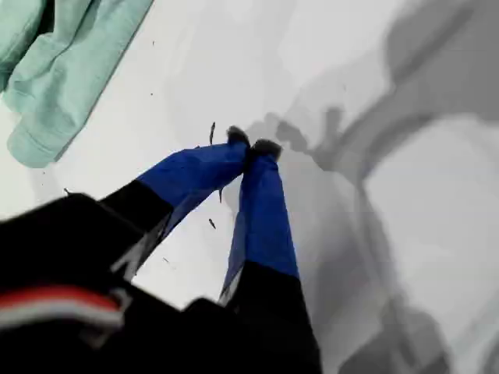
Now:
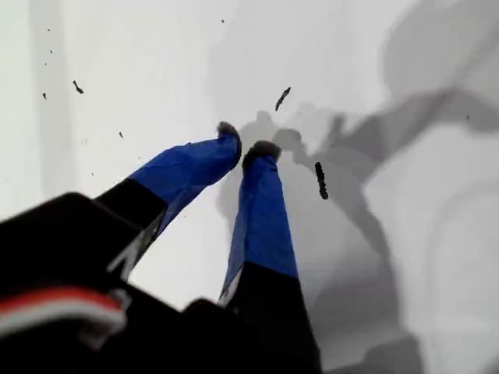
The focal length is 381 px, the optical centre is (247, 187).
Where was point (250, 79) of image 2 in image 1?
[183, 128]
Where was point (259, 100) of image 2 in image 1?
[194, 140]
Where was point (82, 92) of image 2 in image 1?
hidden
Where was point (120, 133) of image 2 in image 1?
hidden
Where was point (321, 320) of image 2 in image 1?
[314, 317]
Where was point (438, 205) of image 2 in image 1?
[357, 166]
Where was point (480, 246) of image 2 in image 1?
[405, 186]
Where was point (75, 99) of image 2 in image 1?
hidden
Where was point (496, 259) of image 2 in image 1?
[423, 192]
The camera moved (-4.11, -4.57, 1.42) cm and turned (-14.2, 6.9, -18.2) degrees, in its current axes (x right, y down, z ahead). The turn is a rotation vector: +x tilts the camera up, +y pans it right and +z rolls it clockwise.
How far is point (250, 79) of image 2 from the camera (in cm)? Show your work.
Same point in image 1: (183, 128)
Lens distortion: small
Corrected for the turn = (183, 128) rotated by (14.2, -6.9, 18.2) degrees = (168, -4)
Shift in y = -4 - 79 = -83 px
Pixels from centre = -4 - 187 = -191 px
Depth = (focal length * move down - pixels from centre * move ahead) / shift = (381 * (-4.57) - (-191) * 1.42) / (-83) = (-1741.17 - (-271.22)) / (-83) = -1469.95 / (-83) = 17.7 cm
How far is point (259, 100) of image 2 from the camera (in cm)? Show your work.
Same point in image 1: (194, 140)
Lens distortion: small
Corrected for the turn = (194, 140) rotated by (14.2, -6.9, 18.2) degrees = (176, 14)
Shift in y = 14 - 100 = -86 px
Pixels from centre = 14 - 187 = -173 px
Depth = (focal length * move down - pixels from centre * move ahead) / shift = (381 * (-4.57) - (-173) * 1.42) / (-86) = (-1741.17 - (-245.66)) / (-86) = -1495.51 / (-86) = 17.4 cm
